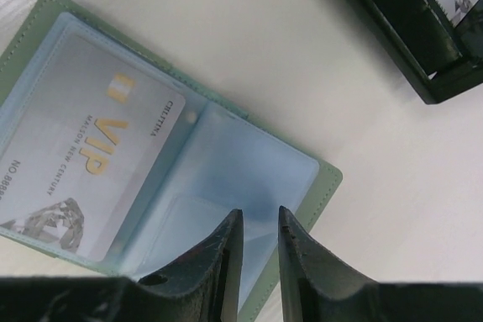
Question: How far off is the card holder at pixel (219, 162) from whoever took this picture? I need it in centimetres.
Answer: The card holder at pixel (219, 162) sits about 16.0 cm away.

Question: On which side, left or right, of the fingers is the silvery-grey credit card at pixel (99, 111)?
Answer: Left, judging by the image.

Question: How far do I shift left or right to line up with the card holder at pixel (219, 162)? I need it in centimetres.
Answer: Probably 2.0 cm to the left.

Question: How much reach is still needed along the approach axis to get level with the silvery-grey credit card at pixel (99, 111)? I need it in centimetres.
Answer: Close to 3.2 cm.

